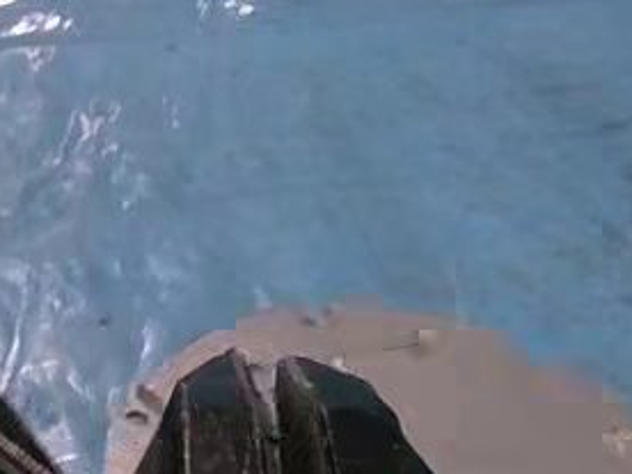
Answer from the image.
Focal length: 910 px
The camera's distance to pixel 298,310 comes out to 21 centimeters.
Measured from the camera, pixel 321,445 is 8 centimeters away.
Pixel 390,10 lies at roughly 34 centimeters from the camera.
Looking at pixel 628,69 and pixel 74,179, the camera sits closer to pixel 74,179.
Taking depth into account, pixel 390,10 and pixel 298,310 are 16 centimeters apart.
A string stretched from pixel 14,209 to pixel 628,69 would measure 21 centimeters.
The straight-line distance between pixel 74,179 and pixel 76,159 is 1 centimeter.
